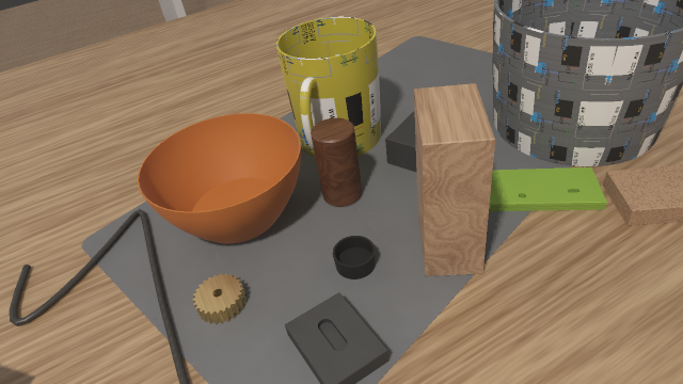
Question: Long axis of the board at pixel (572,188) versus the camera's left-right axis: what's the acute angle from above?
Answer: 6°.

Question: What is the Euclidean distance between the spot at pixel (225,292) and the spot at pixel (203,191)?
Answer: 14 cm.

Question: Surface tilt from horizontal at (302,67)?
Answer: 89°.

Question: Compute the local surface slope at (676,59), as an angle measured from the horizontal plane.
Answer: 87°.

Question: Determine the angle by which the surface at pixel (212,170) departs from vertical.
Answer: 31°.

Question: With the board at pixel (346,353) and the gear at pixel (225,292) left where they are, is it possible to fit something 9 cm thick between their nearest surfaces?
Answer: No.

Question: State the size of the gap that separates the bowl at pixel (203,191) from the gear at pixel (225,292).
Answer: 3 cm.

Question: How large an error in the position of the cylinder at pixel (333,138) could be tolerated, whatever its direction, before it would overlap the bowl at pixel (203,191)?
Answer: 1 cm.

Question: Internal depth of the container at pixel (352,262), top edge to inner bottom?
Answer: 1 cm.

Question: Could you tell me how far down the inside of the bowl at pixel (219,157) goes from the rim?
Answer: 6 cm.

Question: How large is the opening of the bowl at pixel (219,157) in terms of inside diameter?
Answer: 14 cm.

